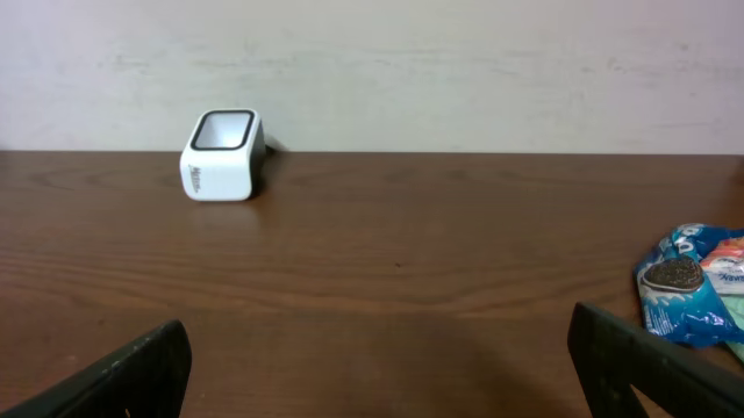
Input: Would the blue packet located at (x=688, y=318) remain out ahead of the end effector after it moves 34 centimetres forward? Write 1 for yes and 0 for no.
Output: 0
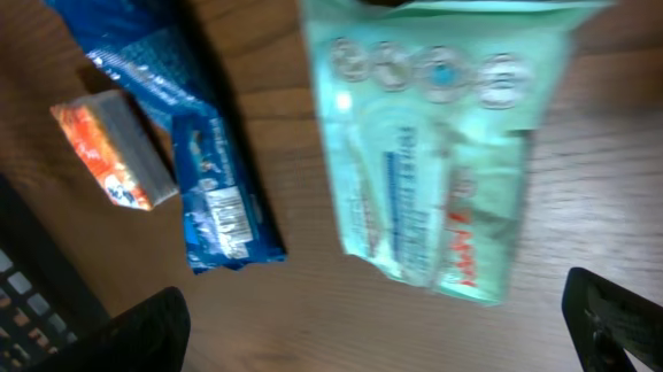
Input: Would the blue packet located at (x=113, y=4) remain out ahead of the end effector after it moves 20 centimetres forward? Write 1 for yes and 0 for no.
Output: 0
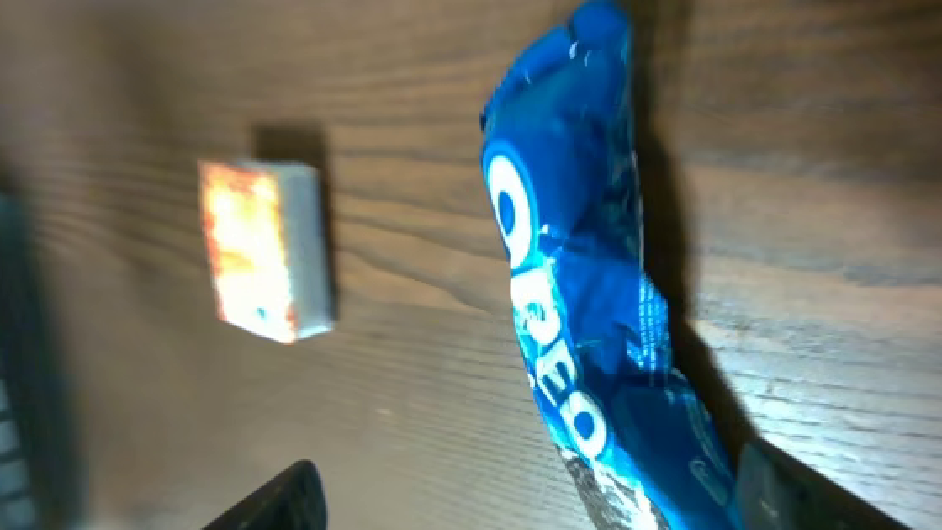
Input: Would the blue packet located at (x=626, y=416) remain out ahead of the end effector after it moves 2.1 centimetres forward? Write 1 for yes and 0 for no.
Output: 1
